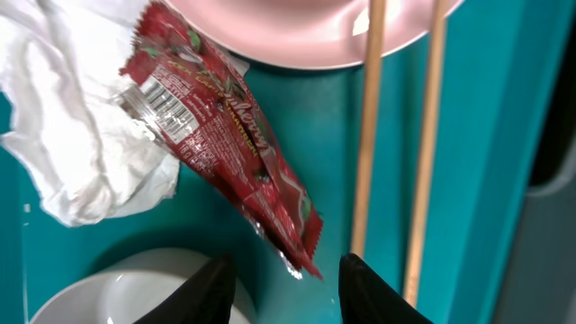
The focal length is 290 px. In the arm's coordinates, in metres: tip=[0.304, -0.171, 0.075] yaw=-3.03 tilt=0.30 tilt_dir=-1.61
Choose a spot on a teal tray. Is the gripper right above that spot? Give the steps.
Teal tray: at (507, 34)
Where the gripper would land: (281, 197)
Offset right in the picture ≈ 0.125 m
Offset up in the picture ≈ 0.094 m
Picture right, in the arm's axes = (cos(yaw), sin(yaw)) = (cos(-3.03), sin(-3.03)) = (-0.994, -0.111)
Picture up, in the arm's axes = (-sin(yaw), cos(yaw)) = (0.111, -0.994)
Move = offset right × picture right + offset up × picture up = 0.125 × (-0.994, -0.111) + 0.094 × (0.111, -0.994) = (-0.114, -0.107) m
Target = tip + move = (0.304, -0.171) + (-0.114, -0.107) = (0.190, -0.278) m
Distance to move = √((-0.114)² + (-0.107)²) = 0.156 m
Lined up (within 0.02 m)? 0.156 ≥ 0.02, so no
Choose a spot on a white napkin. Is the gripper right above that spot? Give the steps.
White napkin: at (104, 175)
Where the gripper would land: (281, 197)
Offset right in the picture ≈ -0.086 m
Offset up in the picture ≈ 0.019 m
Picture right, in the arm's axes = (cos(yaw), sin(yaw)) = (cos(-3.03), sin(-3.03)) = (-0.994, -0.111)
Picture up, in the arm's axes = (-sin(yaw), cos(yaw)) = (0.111, -0.994)
Move = offset right × picture right + offset up × picture up = -0.086 × (-0.994, -0.111) + 0.019 × (0.111, -0.994) = (0.088, -0.009) m
Target = tip + move = (0.304, -0.171) + (0.088, -0.009) = (0.392, -0.180) m
Distance to move = √(0.088² + (-0.009)²) = 0.088 m
Lined up (within 0.02 m)? 0.088 ≥ 0.02, so no
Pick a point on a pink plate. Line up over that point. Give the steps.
Pink plate: at (299, 34)
Where the gripper would land: (281, 197)
Offset right in the picture ≈ 0.009 m
Offset up in the picture ≈ 0.089 m
Picture right, in the arm's axes = (cos(yaw), sin(yaw)) = (cos(-3.03), sin(-3.03)) = (-0.994, -0.111)
Picture up, in the arm's axes = (-sin(yaw), cos(yaw)) = (0.111, -0.994)
Move = offset right × picture right + offset up × picture up = 0.009 × (-0.994, -0.111) + 0.089 × (0.111, -0.994) = (0.001, -0.089) m
Target = tip + move = (0.304, -0.171) + (0.001, -0.089) = (0.305, -0.260) m
Distance to move = √(0.001² + (-0.089)²) = 0.089 m
Lined up before moving (within 0.02 m)? 0.089 ≥ 0.02, so no
